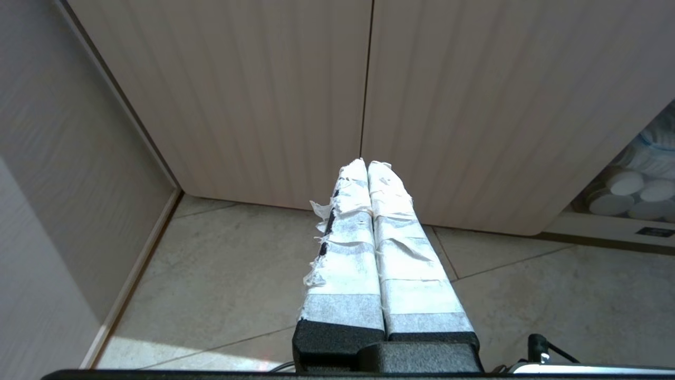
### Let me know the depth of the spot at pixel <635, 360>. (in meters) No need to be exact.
Estimated at 0.68 m.

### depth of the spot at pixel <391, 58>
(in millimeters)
That's 471 mm.

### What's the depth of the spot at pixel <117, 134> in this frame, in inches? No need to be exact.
Its depth is about 26 in.

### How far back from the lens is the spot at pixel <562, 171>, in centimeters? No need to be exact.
It's 60 cm away.

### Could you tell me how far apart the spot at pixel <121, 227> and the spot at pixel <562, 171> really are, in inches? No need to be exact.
Around 33 in, point to point.

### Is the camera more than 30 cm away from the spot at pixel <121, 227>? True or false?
True

